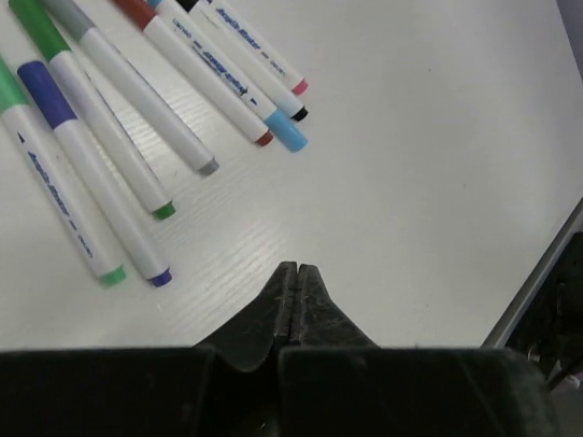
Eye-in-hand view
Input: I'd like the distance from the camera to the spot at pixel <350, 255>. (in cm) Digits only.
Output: 30.2
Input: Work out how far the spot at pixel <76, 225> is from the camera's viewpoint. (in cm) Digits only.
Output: 20.9
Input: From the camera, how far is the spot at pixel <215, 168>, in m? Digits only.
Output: 0.247
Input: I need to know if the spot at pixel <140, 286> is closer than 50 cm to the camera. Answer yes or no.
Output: yes
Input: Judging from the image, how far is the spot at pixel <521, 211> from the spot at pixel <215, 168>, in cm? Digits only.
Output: 34.0
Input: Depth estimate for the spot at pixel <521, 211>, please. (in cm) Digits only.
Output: 43.0
